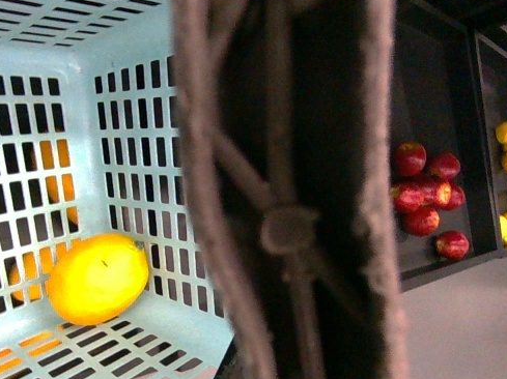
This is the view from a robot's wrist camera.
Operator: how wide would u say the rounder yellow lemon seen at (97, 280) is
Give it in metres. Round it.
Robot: 0.08
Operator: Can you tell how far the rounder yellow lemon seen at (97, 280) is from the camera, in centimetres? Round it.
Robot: 30
